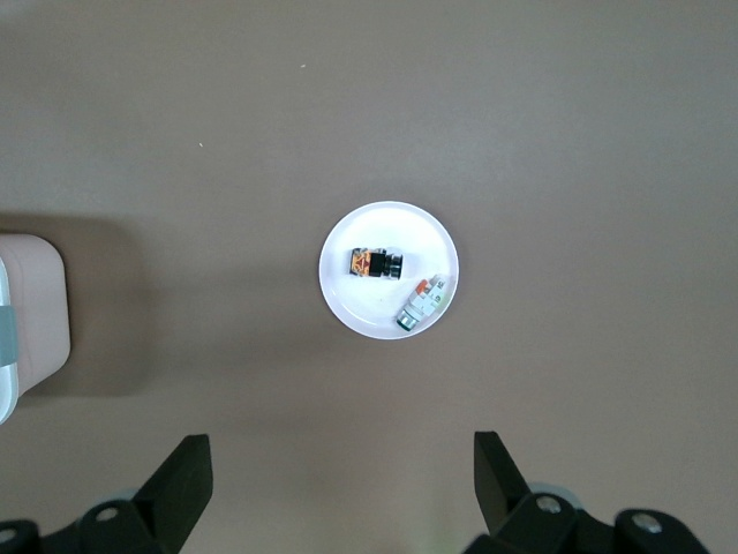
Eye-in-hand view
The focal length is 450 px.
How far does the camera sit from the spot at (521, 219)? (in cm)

59.6 centimeters.

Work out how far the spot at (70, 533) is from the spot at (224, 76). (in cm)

57.9 centimeters.

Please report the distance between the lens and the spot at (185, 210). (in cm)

59.8 centimeters.

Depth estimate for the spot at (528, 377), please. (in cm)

63.2 centimeters.

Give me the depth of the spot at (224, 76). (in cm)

57.0 centimeters.

